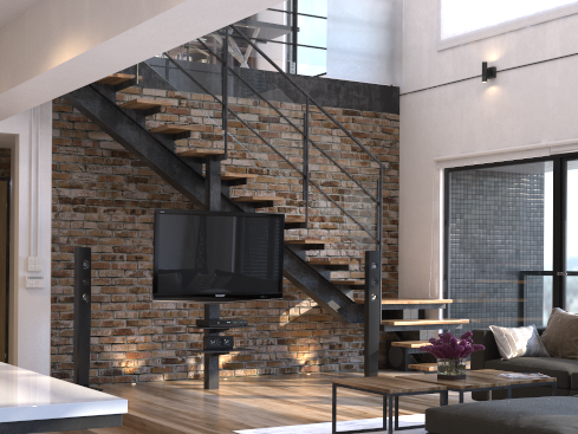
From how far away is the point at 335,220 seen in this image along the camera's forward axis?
9.44 metres

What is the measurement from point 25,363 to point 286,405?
96.8 inches

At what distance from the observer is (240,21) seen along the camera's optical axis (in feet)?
33.6

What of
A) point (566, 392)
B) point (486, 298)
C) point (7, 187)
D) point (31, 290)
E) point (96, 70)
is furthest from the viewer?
point (7, 187)

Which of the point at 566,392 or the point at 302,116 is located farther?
the point at 302,116

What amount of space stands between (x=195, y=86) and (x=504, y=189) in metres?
3.00

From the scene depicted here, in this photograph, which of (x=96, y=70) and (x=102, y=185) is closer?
(x=96, y=70)

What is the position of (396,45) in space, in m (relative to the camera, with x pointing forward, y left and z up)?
(10.96, -1.12, 1.78)

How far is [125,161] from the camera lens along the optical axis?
9.50 m

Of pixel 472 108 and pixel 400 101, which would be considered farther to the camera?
pixel 400 101

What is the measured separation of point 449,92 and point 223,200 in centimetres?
256

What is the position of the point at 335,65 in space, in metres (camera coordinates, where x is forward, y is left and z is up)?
(10.57, -0.47, 1.51)

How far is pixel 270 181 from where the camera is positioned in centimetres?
1023

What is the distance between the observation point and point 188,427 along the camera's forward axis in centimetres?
684

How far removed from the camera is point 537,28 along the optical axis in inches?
364

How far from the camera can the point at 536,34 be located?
9.26 m

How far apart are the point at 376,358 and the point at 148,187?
2.58m

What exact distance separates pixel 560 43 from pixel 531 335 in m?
2.67

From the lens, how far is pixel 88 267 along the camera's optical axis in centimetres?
888

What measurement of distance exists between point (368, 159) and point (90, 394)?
8.13 meters

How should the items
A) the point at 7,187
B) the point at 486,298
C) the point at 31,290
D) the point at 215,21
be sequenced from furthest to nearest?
the point at 7,187
the point at 486,298
the point at 31,290
the point at 215,21

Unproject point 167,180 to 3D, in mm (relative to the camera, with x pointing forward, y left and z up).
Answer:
(9255, 1056, 316)

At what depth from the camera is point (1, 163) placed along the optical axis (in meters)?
10.7
